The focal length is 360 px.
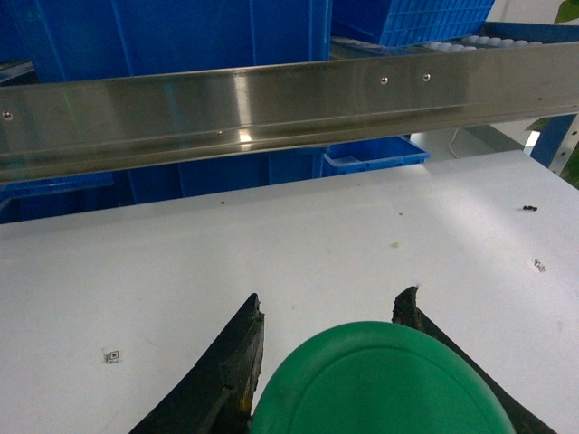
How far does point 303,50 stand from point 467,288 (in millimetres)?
327

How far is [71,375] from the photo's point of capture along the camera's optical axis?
12.32 inches

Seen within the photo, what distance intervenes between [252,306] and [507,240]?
0.426 m

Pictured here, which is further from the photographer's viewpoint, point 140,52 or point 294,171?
point 294,171

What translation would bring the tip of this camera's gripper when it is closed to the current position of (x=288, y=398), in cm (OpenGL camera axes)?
(-1.0, -0.7, 3.9)

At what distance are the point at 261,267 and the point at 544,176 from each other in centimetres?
46.2

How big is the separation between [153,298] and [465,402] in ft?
1.196

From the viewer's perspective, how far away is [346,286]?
1.285 feet

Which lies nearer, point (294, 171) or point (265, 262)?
point (265, 262)

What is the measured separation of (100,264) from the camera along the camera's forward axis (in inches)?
16.26

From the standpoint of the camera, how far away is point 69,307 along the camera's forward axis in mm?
368

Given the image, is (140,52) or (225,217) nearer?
(140,52)

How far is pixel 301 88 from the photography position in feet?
1.320

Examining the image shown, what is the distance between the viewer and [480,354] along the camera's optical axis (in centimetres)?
33.2

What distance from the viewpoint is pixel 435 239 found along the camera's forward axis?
1.470 feet

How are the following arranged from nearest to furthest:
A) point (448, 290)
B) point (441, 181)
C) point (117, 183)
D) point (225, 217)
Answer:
point (448, 290), point (225, 217), point (441, 181), point (117, 183)

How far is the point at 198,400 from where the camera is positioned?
0.204ft

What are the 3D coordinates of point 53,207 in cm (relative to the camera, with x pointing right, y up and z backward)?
(-67.7, 4.6, -101.5)

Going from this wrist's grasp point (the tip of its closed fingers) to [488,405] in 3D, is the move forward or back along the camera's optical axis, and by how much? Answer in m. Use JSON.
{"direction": "back", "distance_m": 0.041}

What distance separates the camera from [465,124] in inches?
19.87

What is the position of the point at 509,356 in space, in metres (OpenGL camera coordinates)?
(0.198, -0.123, -0.330)

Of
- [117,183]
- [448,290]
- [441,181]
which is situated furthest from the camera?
[117,183]

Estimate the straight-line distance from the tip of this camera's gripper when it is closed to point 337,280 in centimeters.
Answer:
30.1

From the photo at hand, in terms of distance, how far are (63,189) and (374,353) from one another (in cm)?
116.3

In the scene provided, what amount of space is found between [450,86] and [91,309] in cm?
49.3

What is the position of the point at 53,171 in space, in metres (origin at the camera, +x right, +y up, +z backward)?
(-0.265, 0.058, -0.398)

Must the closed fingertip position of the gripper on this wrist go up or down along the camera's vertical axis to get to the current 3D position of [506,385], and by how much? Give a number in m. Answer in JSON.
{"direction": "down", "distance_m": 0.117}
